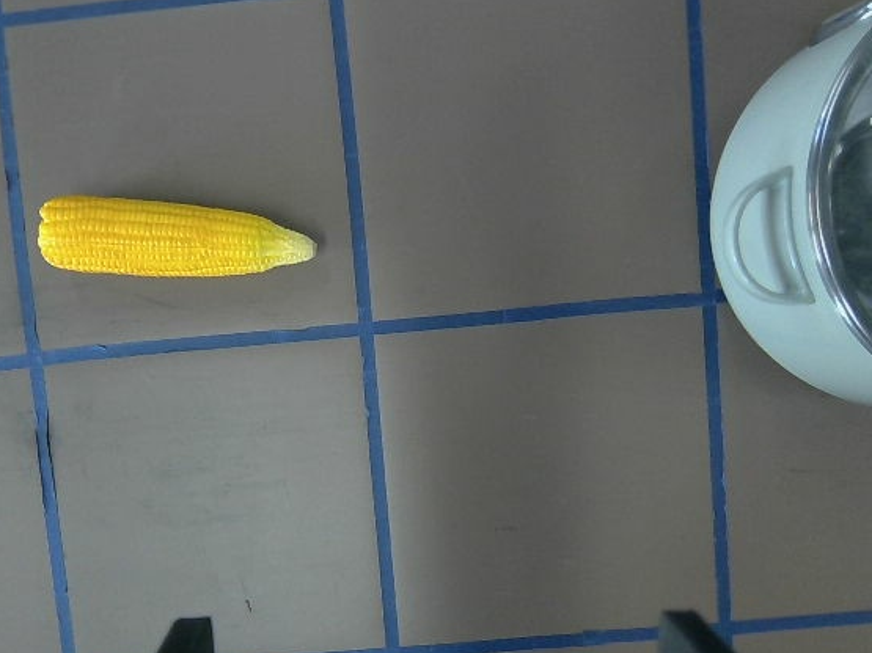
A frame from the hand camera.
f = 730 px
Which side edge of the image does the corn near <88, 234> fail to be nearer to than the lid near <828, 195>, left or right?
right

A person stands across from the camera looking straight at it. To that person, is the corn near <88, 234> on the right or left side of the lid near <828, 195>?
right

